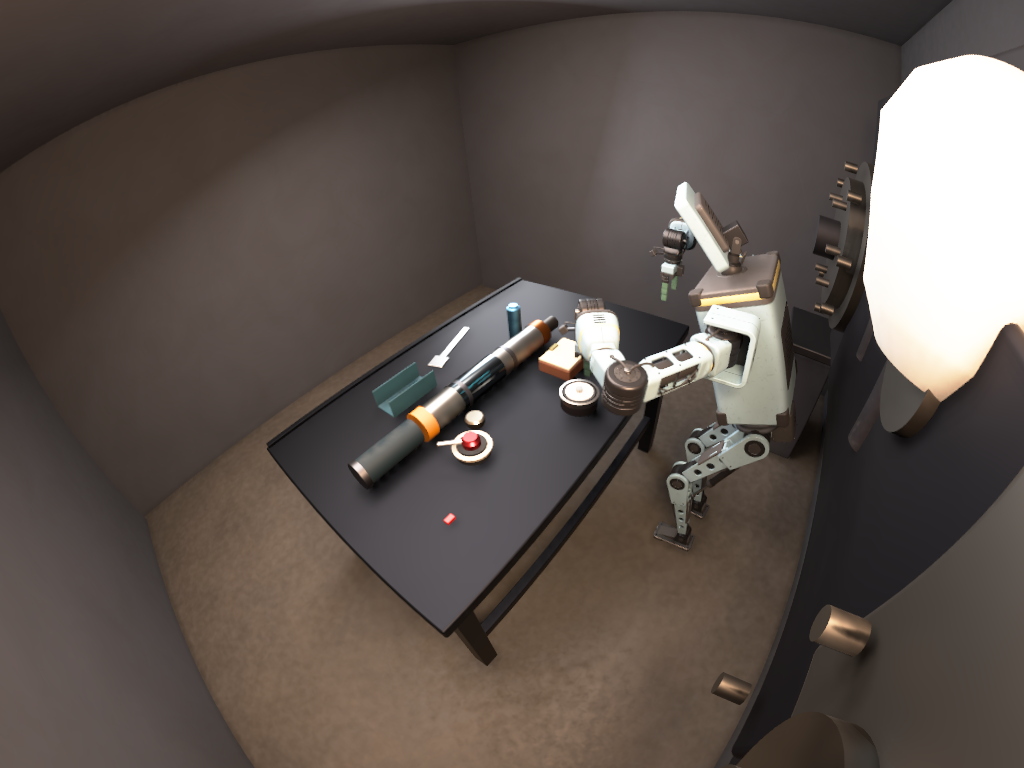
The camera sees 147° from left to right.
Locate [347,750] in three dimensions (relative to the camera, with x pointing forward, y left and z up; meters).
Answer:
(1.016, 0.660, -1.471)

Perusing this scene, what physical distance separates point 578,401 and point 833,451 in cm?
81.2

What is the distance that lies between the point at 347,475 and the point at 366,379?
51.8 centimetres

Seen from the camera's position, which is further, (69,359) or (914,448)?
(69,359)

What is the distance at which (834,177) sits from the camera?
1.58 metres

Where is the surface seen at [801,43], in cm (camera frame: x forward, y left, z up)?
(122.3, -164.4, 193.4)

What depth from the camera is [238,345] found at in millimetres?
2312

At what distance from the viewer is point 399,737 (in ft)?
3.56

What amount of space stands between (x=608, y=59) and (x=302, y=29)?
1.94 metres

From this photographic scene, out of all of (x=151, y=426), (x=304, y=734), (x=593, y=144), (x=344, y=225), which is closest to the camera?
(x=304, y=734)

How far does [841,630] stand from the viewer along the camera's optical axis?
252 millimetres

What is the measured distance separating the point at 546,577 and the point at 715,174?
2.55m

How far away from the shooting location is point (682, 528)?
1617 millimetres

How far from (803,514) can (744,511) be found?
1.226ft

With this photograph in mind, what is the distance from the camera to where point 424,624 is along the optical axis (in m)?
1.50

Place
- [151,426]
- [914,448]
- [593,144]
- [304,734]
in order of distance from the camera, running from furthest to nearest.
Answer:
[593,144] → [151,426] → [304,734] → [914,448]

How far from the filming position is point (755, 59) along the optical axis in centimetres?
147.1

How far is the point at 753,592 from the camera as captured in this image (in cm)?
142.0

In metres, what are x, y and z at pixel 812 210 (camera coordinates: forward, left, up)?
(1.797, -1.848, 1.067)

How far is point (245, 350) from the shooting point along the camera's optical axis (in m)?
2.37

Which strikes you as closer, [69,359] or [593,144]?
[69,359]

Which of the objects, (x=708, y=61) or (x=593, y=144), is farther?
(x=593, y=144)

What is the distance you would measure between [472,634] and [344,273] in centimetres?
267.9
